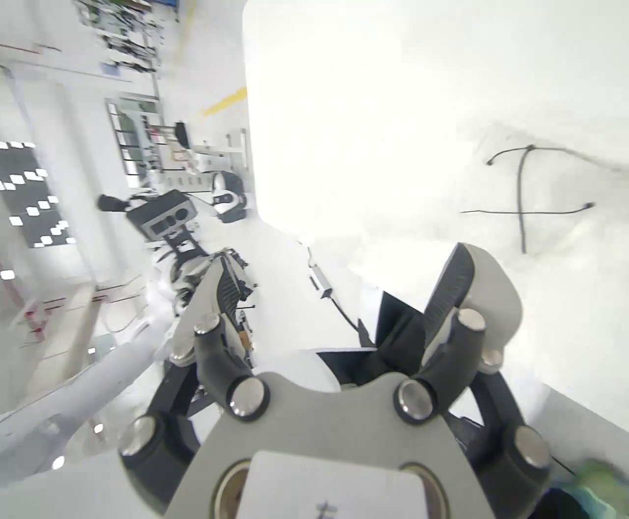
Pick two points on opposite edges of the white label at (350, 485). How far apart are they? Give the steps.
Actual size ≈ 3.7 cm
Edges: (245, 485), (422, 485)
Size in pixels = 422 − 245 = 177 px
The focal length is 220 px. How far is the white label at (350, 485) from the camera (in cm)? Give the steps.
Distance = focal length × actual size ÷ size in pixels = 220 × 3.7 ÷ 177 = 4.6 cm
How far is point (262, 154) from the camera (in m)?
0.676
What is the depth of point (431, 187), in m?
0.274
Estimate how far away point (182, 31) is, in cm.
383.4
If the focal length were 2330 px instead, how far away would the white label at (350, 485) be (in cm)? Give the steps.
Distance = focal length × actual size ÷ size in pixels = 2330 × 3.7 ÷ 177 = 48.7 cm
